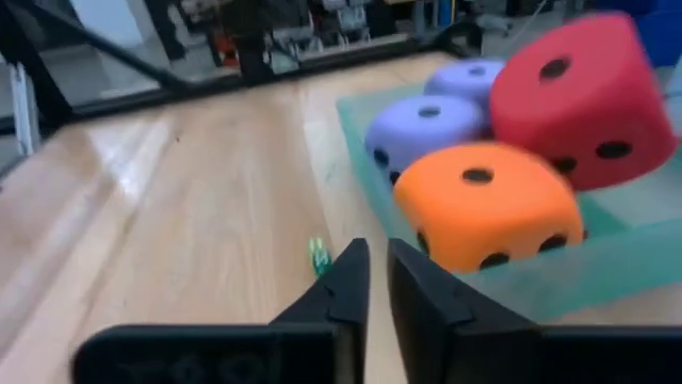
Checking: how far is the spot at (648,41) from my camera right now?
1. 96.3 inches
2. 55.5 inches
1.
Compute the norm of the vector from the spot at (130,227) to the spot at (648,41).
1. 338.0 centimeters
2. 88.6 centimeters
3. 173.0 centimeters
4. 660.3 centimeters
1.
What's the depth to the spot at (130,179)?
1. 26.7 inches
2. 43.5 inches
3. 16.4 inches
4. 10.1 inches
3.
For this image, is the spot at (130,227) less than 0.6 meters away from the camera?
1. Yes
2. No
1.
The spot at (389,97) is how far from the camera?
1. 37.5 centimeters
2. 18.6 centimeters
1.
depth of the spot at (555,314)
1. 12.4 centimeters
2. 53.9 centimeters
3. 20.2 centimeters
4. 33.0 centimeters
3.
